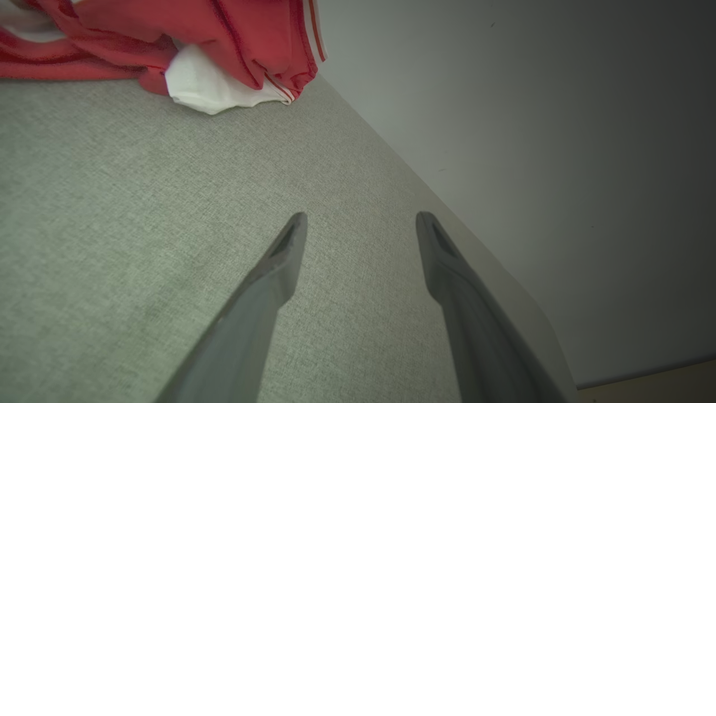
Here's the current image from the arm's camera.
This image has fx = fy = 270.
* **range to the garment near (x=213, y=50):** 172 millimetres.
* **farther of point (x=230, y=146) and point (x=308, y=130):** Point (x=308, y=130).
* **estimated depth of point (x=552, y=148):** 590 millimetres.
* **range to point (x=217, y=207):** 171 millimetres.
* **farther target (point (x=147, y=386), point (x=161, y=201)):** Point (x=161, y=201).
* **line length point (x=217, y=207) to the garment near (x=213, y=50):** 103 millimetres.
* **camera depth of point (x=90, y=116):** 143 millimetres.
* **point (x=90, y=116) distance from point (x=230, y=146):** 78 millimetres.
